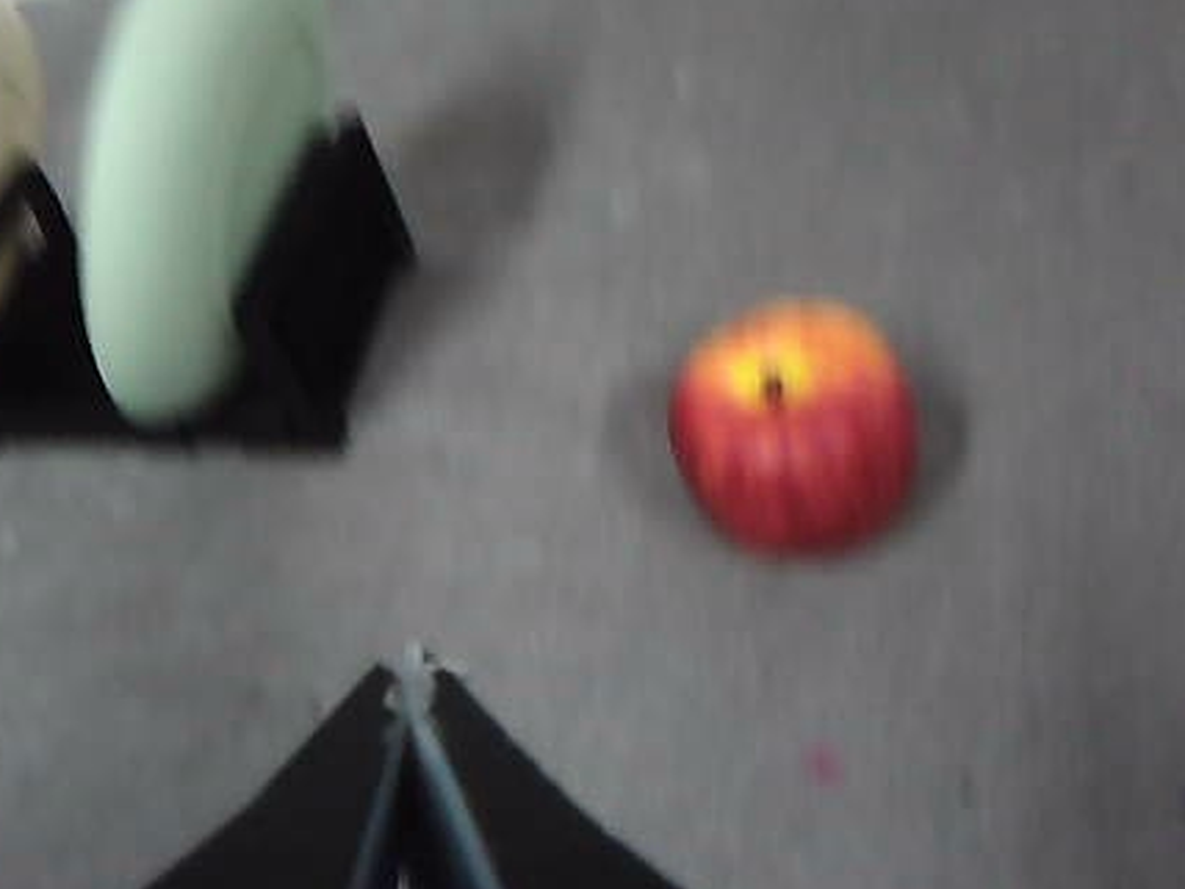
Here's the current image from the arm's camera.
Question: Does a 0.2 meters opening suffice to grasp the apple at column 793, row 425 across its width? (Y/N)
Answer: Y

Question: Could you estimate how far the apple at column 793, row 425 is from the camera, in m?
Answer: 0.367 meters

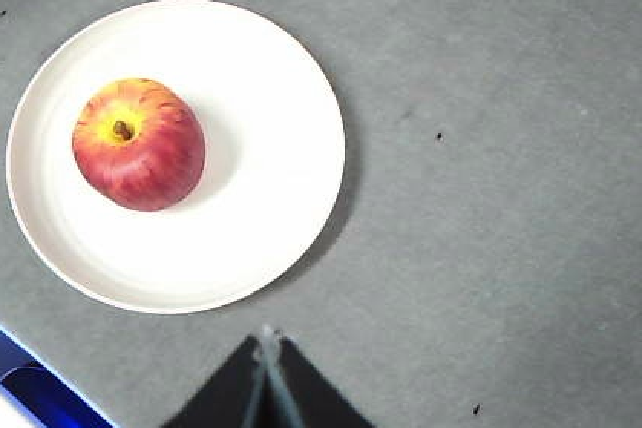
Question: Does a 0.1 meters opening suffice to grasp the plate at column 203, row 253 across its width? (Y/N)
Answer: N

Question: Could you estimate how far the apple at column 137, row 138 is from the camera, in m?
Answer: 0.369 meters

